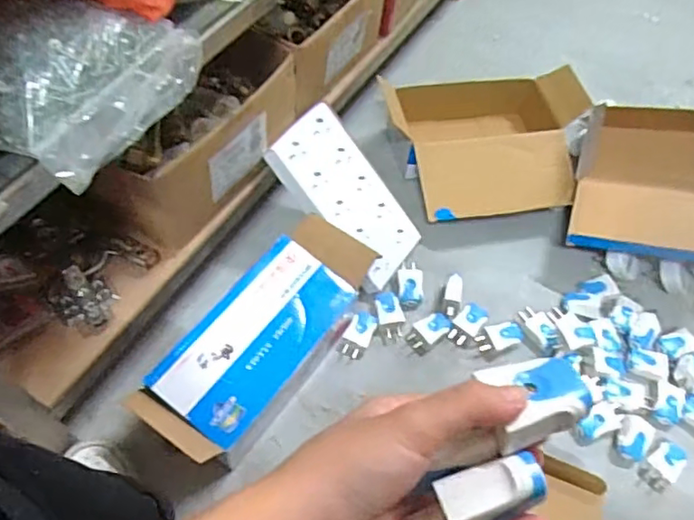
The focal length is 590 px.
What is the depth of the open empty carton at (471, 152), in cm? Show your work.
Endpoints: (385, 105), (592, 105)
Real span ≈ 28.6 cm
Span in the image = 592 - 385 = 207 px
Distance = focal length · real span / span in the image = 590 · 28.6 / 207 = 81.5 cm
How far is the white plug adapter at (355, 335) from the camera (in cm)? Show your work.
Endpoints: (369, 313), (344, 356)
Real span ≈ 5.8 cm
Span in the image = √((369 - 344)² + (356 - 313)²) = 50 px
Distance = focal length · real span / span in the image = 590 · 5.8 / 50 = 68.4 cm
